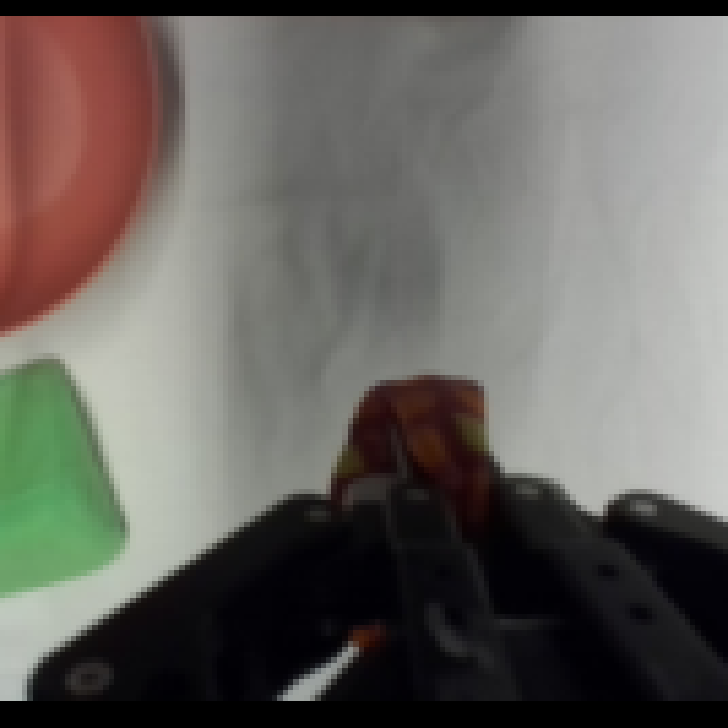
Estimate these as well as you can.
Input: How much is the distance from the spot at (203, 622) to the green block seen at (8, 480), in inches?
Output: About 8.8 inches apart.
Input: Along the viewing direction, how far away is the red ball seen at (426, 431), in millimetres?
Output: The depth is 139 millimetres.
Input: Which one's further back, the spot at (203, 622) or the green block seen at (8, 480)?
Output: The green block seen at (8, 480) lies farther out.
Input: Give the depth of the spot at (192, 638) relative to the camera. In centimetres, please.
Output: 8.4 centimetres from the camera.
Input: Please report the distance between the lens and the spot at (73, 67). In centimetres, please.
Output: 26.4 centimetres or so.
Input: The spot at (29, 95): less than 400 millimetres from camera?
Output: Yes
